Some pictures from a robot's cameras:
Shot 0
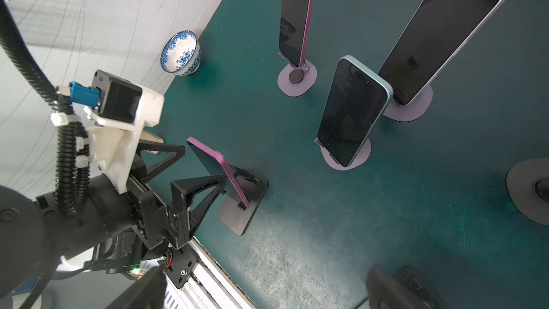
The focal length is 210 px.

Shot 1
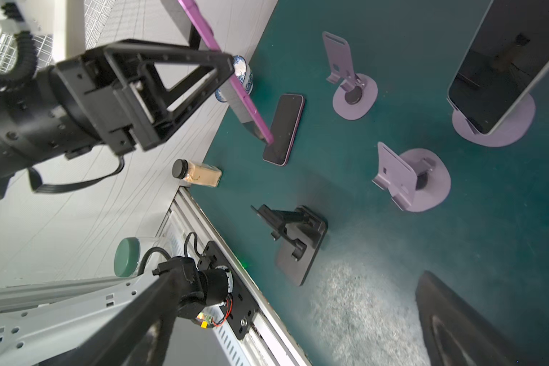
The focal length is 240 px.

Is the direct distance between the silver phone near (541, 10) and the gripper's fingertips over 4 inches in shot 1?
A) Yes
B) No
A) Yes
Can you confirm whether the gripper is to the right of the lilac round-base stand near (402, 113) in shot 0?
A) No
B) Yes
A) No
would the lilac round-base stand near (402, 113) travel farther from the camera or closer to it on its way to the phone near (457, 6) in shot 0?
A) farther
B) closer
B) closer
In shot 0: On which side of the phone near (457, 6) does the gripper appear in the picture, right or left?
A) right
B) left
B) left
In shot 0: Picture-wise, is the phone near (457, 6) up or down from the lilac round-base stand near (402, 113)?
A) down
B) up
B) up
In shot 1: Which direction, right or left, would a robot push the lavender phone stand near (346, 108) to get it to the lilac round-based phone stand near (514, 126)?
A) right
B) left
A) right
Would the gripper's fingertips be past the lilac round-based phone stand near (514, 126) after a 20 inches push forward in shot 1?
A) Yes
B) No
A) Yes
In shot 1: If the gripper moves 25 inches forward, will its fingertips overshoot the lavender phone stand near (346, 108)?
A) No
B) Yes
B) Yes
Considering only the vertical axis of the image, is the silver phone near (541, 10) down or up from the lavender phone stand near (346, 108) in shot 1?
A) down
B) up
B) up
